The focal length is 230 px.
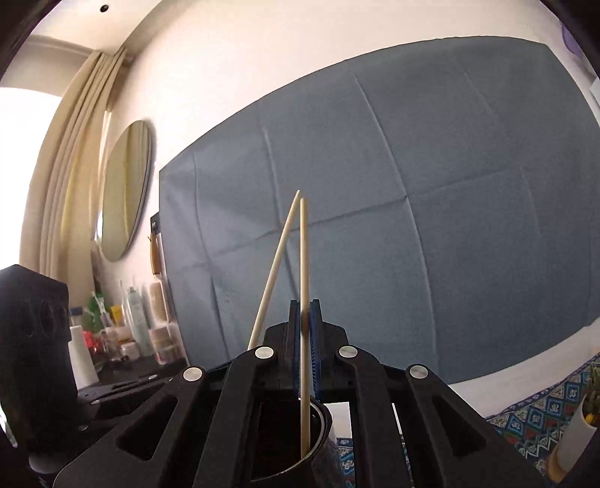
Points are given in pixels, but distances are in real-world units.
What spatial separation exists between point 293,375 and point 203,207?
474 mm

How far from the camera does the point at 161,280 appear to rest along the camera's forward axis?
53.2cm

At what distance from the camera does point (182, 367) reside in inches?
20.06

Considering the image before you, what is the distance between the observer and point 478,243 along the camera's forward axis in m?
0.253

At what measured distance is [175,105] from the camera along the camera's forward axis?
0.563 m

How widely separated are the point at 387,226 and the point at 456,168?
0.142 metres

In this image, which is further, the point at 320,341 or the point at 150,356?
the point at 150,356

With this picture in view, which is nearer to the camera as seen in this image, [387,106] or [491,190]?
[491,190]

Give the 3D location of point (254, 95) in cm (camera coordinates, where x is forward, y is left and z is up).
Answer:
(42.1, 9.9, 34.1)

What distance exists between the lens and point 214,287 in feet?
1.513

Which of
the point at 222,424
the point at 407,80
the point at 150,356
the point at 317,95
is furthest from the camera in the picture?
the point at 150,356

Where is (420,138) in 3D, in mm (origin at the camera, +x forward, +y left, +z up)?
(288, -184, 169)

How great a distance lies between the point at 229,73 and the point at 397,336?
0.700m

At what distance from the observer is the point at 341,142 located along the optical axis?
343mm

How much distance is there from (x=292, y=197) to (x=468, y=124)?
1.063 ft

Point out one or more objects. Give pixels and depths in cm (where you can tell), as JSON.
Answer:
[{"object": "mirror", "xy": [125, 187]}, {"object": "cup", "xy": [323, 415], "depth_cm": 11.5}]

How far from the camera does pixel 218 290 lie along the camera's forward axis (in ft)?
1.494

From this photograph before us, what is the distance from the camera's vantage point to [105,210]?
2.569 feet
